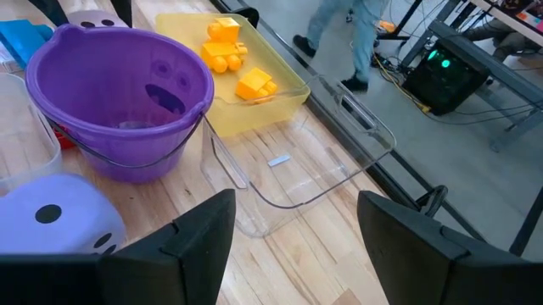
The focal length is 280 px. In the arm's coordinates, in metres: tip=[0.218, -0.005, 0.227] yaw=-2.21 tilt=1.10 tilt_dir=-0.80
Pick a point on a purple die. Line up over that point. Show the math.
Purple die: at (55, 222)
Going straight down, the gripper lands: below the picture
Gap right in the picture ≈ -0.146 m
Gap up in the picture ≈ 0.046 m
Picture right, in the arm's axes = (cos(yaw), sin(yaw)) = (cos(-2.21), sin(-2.21)) = (-0.597, -0.803)
Picture up, in the arm's axes = (-sin(yaw), cos(yaw)) = (0.803, -0.597)
Move = gap right × picture right + gap up × picture up = -0.146 × (-0.597, -0.803) + 0.046 × (0.803, -0.597) = (0.124, 0.090) m
New position = tip + move = (0.218, -0.005) + (0.124, 0.090) = (0.342, 0.085) m
Distance to move = √(0.124² + 0.090²) = 0.153 m
Already lined up (within 0.02 m)? 0.153 ≥ 0.02, so no
